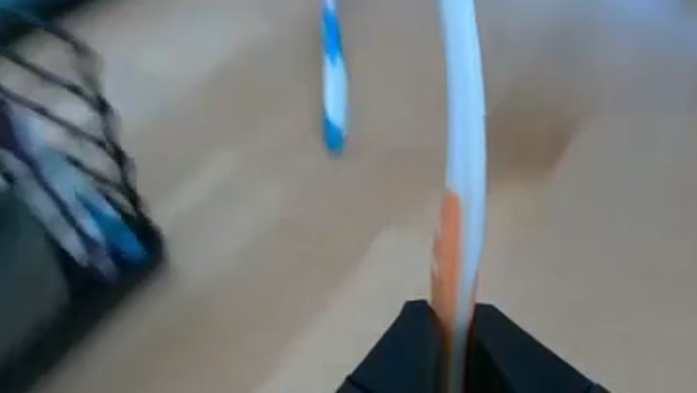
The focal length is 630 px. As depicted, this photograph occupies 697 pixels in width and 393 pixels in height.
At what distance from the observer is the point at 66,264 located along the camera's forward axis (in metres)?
0.225

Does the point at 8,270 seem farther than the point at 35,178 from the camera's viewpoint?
No

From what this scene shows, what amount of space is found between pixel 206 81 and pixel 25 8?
117 mm

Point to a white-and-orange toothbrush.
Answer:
[453,158]

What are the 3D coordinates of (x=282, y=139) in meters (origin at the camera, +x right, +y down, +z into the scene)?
(-0.033, -0.028, 0.320)

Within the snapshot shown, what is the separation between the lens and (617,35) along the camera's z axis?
395 mm

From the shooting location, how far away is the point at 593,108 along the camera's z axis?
343 millimetres

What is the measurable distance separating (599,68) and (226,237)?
0.802ft

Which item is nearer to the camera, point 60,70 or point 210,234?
point 210,234

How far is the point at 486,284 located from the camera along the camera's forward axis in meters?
0.262

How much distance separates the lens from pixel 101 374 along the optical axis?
0.232 m

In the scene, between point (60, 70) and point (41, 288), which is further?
point (60, 70)

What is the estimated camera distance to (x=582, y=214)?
0.290 meters

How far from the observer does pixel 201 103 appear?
0.339 metres

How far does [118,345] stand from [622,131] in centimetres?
26.9

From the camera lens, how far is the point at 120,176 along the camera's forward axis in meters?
0.232

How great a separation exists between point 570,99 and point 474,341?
291mm

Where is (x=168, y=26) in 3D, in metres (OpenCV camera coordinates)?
(-0.107, -0.102, 0.386)
